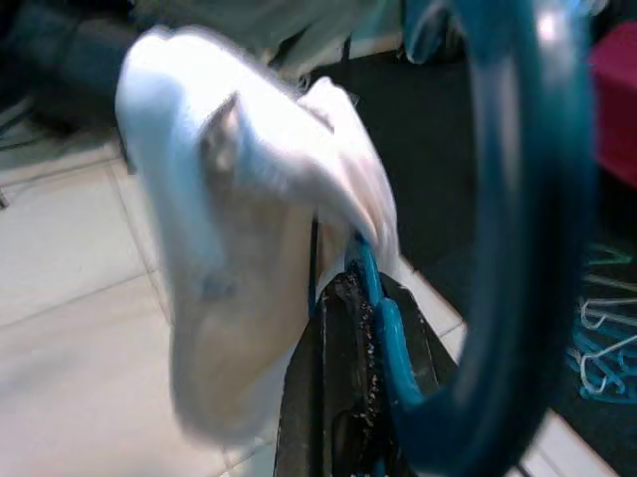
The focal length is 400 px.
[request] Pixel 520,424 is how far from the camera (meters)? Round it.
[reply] 0.06 meters
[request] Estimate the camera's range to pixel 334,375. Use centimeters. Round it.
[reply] 7 centimeters
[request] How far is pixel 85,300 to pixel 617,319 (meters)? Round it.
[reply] 1.26 meters
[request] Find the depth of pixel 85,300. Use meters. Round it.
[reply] 0.94 meters
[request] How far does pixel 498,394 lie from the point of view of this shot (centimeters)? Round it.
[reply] 6 centimeters
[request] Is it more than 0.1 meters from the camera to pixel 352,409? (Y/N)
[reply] N
